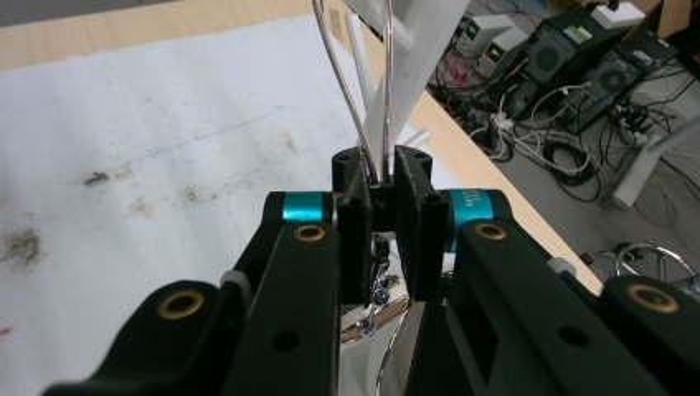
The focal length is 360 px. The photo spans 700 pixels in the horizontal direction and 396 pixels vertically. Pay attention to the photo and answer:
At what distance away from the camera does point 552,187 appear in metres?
1.307

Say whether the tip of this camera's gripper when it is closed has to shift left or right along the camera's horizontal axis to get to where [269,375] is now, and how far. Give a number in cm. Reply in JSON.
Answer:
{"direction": "left", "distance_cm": 1.9}

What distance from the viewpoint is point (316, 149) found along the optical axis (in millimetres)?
342

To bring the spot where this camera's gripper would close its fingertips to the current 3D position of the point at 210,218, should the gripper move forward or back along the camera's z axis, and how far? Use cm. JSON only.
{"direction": "forward", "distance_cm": 17.1}

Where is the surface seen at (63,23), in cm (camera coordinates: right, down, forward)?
(-29.7, -18.1, 37.1)

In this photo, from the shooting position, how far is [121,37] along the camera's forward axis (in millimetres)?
374

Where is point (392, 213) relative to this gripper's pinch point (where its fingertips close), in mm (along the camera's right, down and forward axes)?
(5, -1, 6)

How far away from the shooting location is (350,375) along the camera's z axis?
0.777 ft

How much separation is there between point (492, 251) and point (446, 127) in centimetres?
37.0

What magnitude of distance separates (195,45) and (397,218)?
35.8 centimetres

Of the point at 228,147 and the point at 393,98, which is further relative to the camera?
the point at 228,147

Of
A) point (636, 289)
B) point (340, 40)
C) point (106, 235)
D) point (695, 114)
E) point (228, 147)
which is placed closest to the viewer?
point (636, 289)

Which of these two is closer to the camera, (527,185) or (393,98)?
(393,98)

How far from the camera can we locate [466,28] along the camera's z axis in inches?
60.71

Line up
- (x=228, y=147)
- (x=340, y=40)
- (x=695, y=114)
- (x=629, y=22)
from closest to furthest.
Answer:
(x=228, y=147)
(x=340, y=40)
(x=629, y=22)
(x=695, y=114)

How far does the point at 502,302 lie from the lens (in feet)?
0.189

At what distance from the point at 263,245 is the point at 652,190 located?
5.930 ft

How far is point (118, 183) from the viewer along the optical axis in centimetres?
28.1

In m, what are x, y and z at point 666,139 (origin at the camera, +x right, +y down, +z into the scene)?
(1.174, -0.215, 1.320)

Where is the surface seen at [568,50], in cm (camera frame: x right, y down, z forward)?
(72.8, -48.9, 118.2)

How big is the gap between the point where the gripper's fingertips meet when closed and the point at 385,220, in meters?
0.007

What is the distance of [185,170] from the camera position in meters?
0.300

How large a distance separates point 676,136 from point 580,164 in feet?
1.034

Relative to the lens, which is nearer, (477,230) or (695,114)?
(477,230)

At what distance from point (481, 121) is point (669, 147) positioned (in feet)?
2.285

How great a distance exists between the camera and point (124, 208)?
0.272m

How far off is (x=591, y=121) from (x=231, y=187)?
1576mm
